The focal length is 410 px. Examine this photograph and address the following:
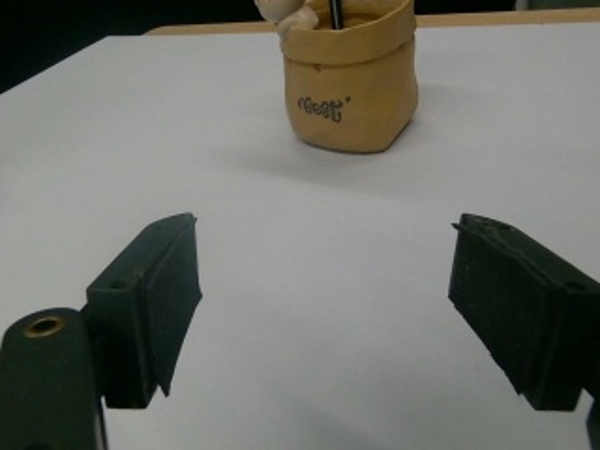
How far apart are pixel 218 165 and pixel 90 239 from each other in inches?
3.73

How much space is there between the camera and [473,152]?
23.5cm

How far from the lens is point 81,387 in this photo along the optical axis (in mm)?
53

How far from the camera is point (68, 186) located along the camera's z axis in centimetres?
30.6

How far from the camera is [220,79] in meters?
0.401

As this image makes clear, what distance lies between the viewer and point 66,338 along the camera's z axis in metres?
0.062

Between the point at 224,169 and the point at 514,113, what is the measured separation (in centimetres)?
19.0

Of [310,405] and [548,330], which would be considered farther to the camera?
[310,405]

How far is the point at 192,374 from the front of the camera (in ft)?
0.545

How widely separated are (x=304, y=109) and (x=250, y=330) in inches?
5.54

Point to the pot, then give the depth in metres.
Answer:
(349, 79), 0.222 metres

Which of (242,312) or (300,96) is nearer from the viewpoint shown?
(242,312)

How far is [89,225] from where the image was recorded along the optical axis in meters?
0.263

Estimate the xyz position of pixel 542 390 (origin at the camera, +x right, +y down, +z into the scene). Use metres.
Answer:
(0.042, 0.029, 0.071)

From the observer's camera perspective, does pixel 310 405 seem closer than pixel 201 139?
Yes

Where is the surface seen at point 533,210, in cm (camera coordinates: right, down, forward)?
(10.9, -0.7, 19.2)

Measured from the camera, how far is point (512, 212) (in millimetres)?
194

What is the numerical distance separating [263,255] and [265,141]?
0.377 feet
